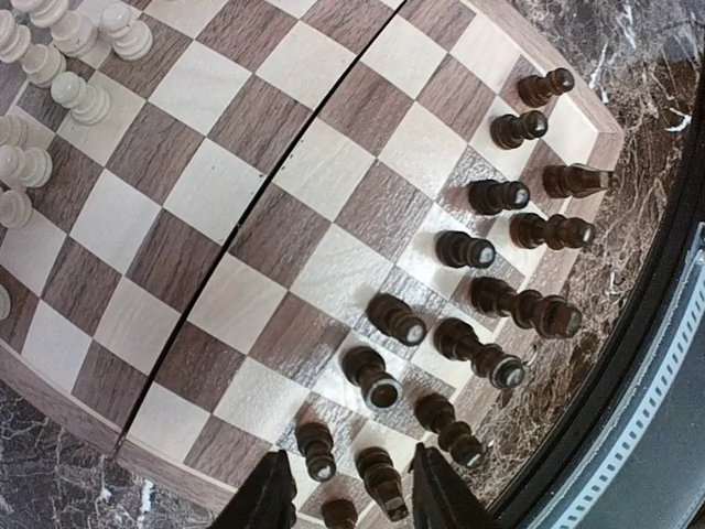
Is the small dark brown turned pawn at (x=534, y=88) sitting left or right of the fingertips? right
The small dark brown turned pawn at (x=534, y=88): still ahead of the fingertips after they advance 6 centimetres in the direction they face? Yes
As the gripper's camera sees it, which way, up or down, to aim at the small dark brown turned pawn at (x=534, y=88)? up
